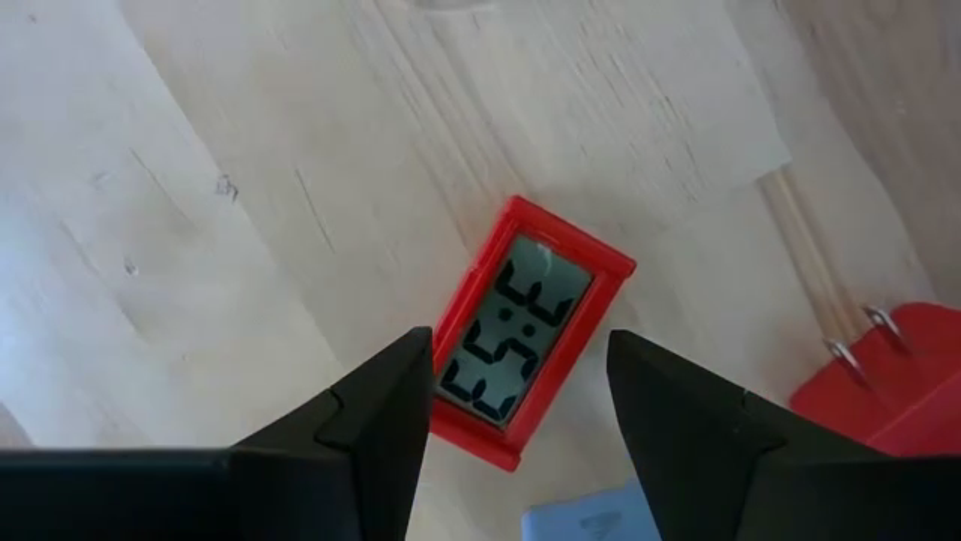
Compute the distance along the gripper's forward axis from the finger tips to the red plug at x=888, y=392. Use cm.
0.9 cm.
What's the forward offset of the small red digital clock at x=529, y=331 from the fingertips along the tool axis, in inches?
0.8 in.
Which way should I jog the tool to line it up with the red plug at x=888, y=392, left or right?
Right.
